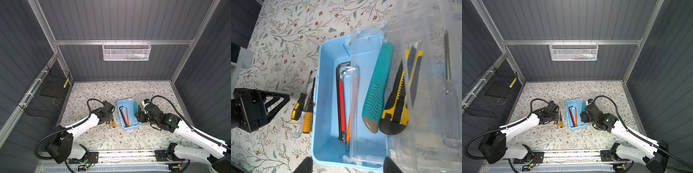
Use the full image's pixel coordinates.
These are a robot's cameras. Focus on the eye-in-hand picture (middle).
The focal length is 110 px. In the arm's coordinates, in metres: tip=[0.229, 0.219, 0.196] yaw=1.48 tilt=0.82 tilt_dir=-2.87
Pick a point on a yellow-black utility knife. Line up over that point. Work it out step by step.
Yellow-black utility knife: at (398, 101)
Where the gripper would land: (375, 144)
Offset right in the picture ≈ 0.053 m
Offset up in the picture ≈ 0.067 m
Picture right, in the arm's axes = (cos(yaw), sin(yaw)) = (cos(1.48), sin(1.48)) = (0.091, 0.996)
Picture up, in the arm's axes = (-sin(yaw), cos(yaw)) = (-0.996, 0.091)
Move = offset right * picture right + offset up * picture up = 0.053 * (0.091, 0.996) + 0.067 * (-0.996, 0.091) = (-0.062, 0.059) m
Goal = tip + move = (0.229, 0.219) + (-0.062, 0.059) = (0.167, 0.278) m
Distance to move = sqrt((-0.062)^2 + 0.059^2) = 0.086 m
Lined up before the move (within 0.02 m)? 0.086 >= 0.02, so no
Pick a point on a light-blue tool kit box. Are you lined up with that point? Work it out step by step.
Light-blue tool kit box: at (328, 112)
Where the gripper would land: (375, 144)
Offset right in the picture ≈ -0.113 m
Offset up in the picture ≈ 0.074 m
Picture right, in the arm's axes = (cos(yaw), sin(yaw)) = (cos(1.48), sin(1.48)) = (0.091, 0.996)
Picture up, in the arm's axes = (-sin(yaw), cos(yaw)) = (-0.996, 0.091)
Move = offset right * picture right + offset up * picture up = -0.113 * (0.091, 0.996) + 0.074 * (-0.996, 0.091) = (-0.084, -0.106) m
Goal = tip + move = (0.229, 0.219) + (-0.084, -0.106) = (0.145, 0.113) m
Distance to move = sqrt((-0.084)^2 + (-0.106)^2) = 0.135 m
Lined up (within 0.02 m)? 0.135 >= 0.02, so no
